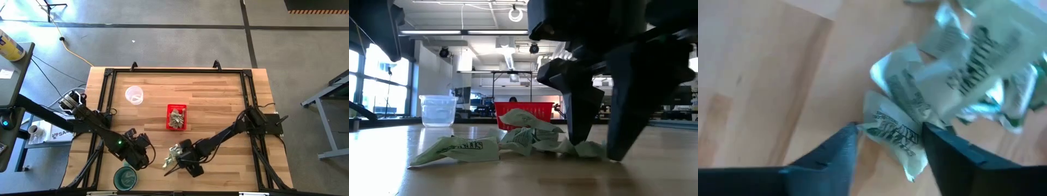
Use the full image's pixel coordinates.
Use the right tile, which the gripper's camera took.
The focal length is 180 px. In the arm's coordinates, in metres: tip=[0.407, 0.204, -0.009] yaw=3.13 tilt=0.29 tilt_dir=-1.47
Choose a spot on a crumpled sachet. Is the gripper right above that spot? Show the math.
Crumpled sachet: pixel (895, 137)
Where the gripper would land: (892, 128)
Gap right in the picture ≈ 0.001 m
Gap up in the picture ≈ -0.001 m
Picture right, in the arm's axes = (cos(yaw), sin(yaw)) = (cos(3.13), sin(3.13)) = (-1.000, 0.012)
Picture up, in the arm's axes = (-sin(yaw), cos(yaw)) = (-0.012, -1.000)
Move = gap right × picture right + gap up × picture up = 0.001 × (-1.000, 0.012) + (-0.001) × (-0.012, -1.000) = (-0.001, 0.001) m
Target = tip + move = (0.407, 0.204) + (-0.001, 0.001) = (0.406, 0.205) m
Distance to move = √((-0.001)² + 0.001²) = 0.001 m
Lined up (within 0.02 m)? 0.001 < 0.02, so yes
